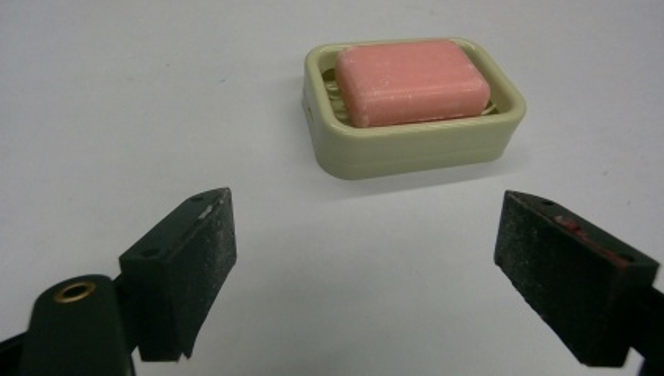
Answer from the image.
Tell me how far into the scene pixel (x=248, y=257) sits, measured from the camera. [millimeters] I'd estimate 163mm.
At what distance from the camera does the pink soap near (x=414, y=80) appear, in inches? The camera is 7.1in from the pink soap near (x=414, y=80).
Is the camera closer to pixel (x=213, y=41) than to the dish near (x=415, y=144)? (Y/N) N
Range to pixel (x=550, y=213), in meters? It's about 0.078m away.
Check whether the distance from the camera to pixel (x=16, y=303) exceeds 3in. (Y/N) Y
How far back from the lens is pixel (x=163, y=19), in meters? 0.276m from the camera.
